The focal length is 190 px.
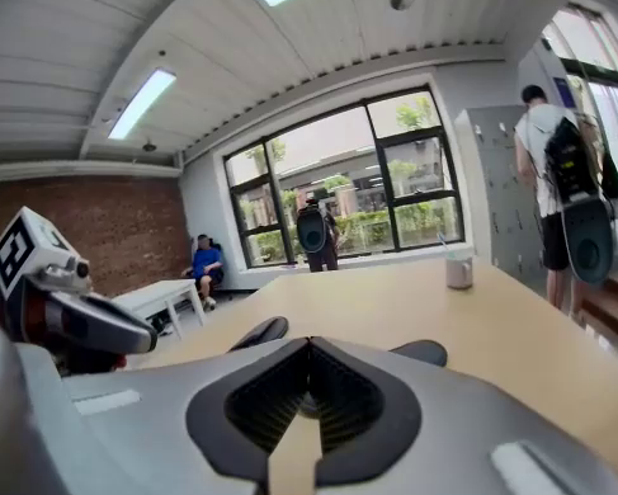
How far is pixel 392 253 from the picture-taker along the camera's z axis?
236.9cm

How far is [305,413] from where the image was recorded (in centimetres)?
23.1

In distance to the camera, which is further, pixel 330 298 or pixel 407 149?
pixel 407 149

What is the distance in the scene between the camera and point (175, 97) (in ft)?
5.200

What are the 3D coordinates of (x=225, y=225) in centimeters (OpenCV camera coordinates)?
(-141.7, -37.2, 306.0)

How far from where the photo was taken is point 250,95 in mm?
2026

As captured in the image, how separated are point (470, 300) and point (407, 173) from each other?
7.574ft

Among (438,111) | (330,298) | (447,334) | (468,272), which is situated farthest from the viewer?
(438,111)

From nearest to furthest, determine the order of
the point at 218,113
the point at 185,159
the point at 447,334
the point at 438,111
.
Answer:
the point at 447,334, the point at 438,111, the point at 218,113, the point at 185,159

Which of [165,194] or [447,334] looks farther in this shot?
[165,194]

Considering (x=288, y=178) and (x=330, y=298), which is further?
(x=288, y=178)

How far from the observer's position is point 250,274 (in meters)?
3.076

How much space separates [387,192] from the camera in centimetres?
230.3

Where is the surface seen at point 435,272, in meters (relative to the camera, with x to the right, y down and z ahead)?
(0.466, 0.093, 0.616)

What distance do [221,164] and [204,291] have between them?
2138 millimetres

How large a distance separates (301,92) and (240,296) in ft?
10.399

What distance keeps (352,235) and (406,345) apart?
2420mm

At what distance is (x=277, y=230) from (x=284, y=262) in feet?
1.767

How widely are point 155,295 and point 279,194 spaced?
2.184 metres

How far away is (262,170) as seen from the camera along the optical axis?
292.0 cm

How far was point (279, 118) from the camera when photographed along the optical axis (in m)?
2.317

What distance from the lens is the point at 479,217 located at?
156.4 centimetres

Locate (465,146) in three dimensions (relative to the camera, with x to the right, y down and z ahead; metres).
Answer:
(1.629, -1.055, 1.492)
